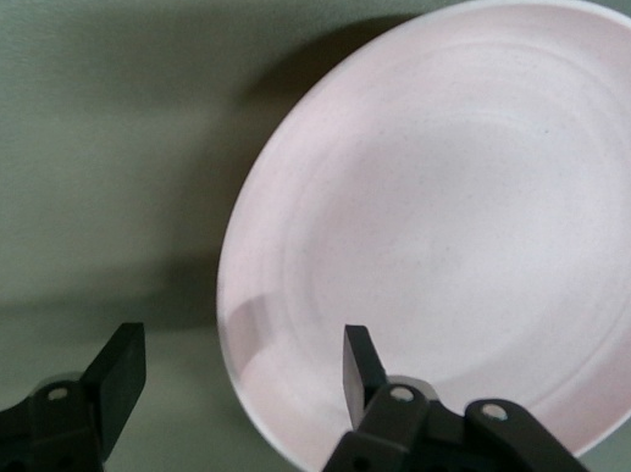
(1) Tell me how much farther the gripper must advance to line up with the plate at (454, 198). I need it in mm.
Solution: 21 mm
(2) What left/right and up/down correction puts the plate dead ahead of the jaws?
[1] left by 80 mm; down by 55 mm
[2] left by 80 mm; up by 55 mm
[3] right by 80 mm; down by 55 mm
[4] right by 80 mm; up by 55 mm
Solution: [4]
